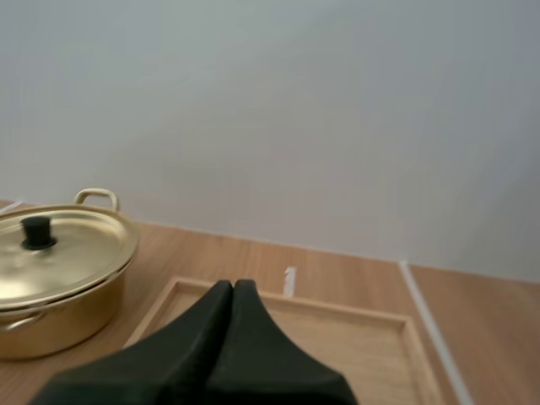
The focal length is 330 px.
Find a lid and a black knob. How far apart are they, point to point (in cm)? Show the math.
Lid: pixel (59, 249), depth ~ 29.4 cm
Black knob: pixel (36, 227), depth ~ 28.4 cm
Offset in the image plane ~ 2.5 cm
Depth offset = 29.4 - 28.4 = 1.0 cm
Total distance = sqrt(offset in the image plane**2 + depth offset**2) = sqrt(2.5**2 + 1.0**2) = 2.7 cm
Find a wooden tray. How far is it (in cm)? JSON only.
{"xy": [372, 346], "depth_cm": 31.8}
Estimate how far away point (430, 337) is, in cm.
34.9
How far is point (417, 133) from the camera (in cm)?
40.2
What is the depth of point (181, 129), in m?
0.439
